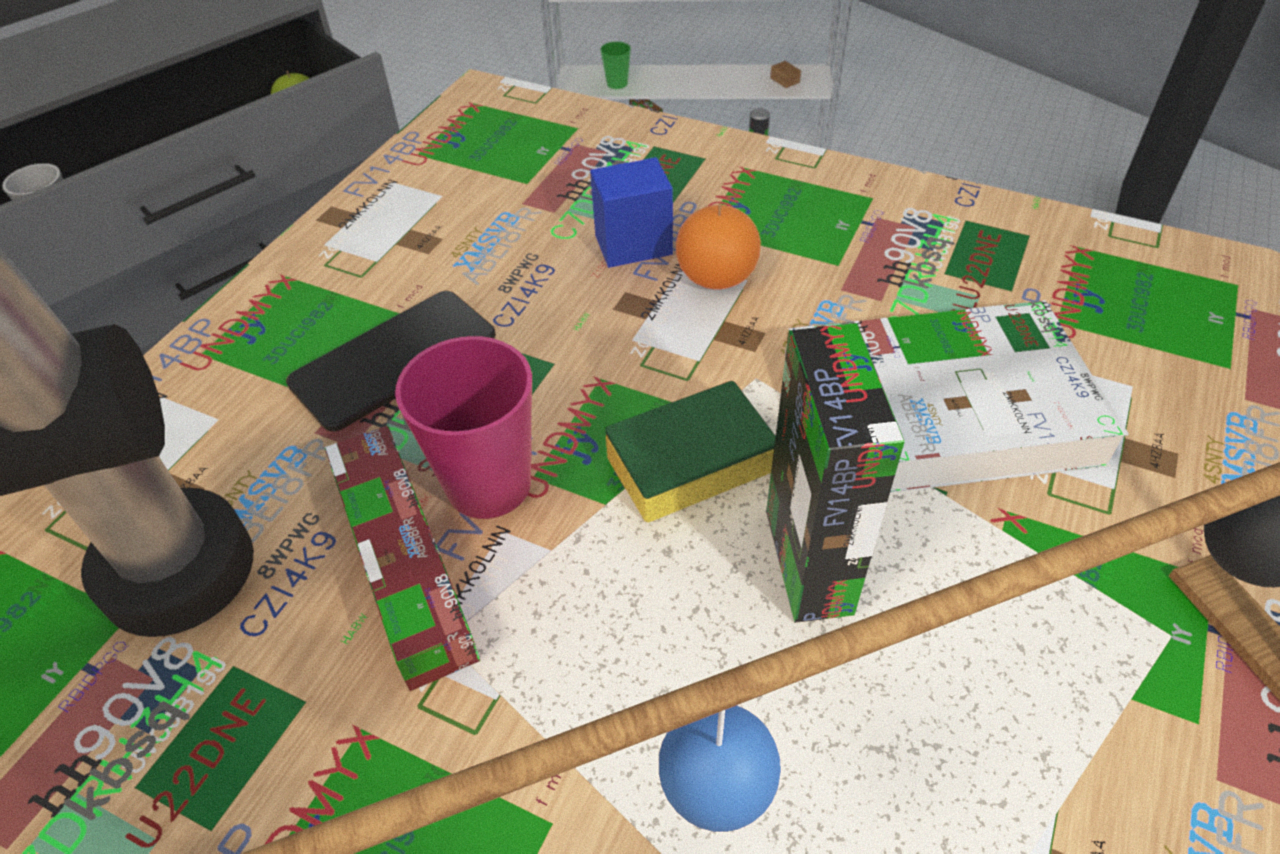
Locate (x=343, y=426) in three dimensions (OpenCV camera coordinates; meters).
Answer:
(-0.221, 0.000, 0.698)

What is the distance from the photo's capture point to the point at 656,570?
611 mm

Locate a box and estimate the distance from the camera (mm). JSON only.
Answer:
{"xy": [401, 560], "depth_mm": 577}

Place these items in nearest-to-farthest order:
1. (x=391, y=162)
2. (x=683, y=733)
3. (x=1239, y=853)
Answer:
(x=683, y=733), (x=1239, y=853), (x=391, y=162)

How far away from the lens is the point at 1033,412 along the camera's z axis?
0.65m

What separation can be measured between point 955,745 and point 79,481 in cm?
50.2

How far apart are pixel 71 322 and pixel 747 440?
1125 mm

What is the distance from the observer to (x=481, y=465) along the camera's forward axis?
0.59 metres

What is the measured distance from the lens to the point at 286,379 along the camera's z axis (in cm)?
72.7

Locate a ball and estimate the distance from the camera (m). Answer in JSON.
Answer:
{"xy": [721, 771], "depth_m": 0.286}

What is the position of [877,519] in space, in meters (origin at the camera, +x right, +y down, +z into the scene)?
(0.128, 0.050, 0.505)

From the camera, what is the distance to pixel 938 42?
295.1 cm

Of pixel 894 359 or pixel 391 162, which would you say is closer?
pixel 894 359

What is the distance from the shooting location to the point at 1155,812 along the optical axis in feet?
1.65

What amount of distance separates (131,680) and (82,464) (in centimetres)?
16.2

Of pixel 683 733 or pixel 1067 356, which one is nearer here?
pixel 683 733

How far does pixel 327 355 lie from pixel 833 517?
0.44m

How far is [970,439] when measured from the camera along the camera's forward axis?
63.1 centimetres

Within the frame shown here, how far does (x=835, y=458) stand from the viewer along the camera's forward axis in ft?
1.51
